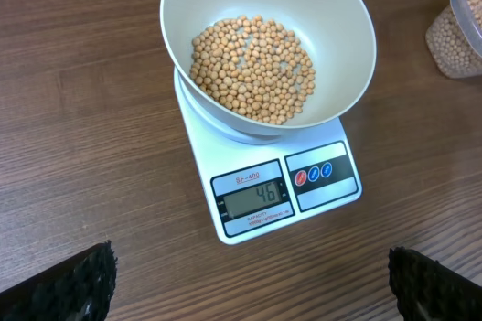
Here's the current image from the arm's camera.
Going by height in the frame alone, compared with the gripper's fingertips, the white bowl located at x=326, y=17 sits higher.
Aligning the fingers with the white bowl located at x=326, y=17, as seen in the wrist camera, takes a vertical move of 6.8 centimeters up.
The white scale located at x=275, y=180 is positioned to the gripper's right.
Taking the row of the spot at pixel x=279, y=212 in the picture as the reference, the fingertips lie below it.
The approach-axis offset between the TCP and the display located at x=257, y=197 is 15.6 centimeters.
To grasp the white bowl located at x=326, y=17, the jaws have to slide right.
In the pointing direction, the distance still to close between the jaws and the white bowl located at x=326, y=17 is 23.3 centimeters.
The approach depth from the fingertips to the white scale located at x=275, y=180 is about 16.8 centimeters.
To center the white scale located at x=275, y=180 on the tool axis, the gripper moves 1.5 centimeters right and 6.9 centimeters down.
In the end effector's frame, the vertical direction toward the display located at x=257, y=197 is down.
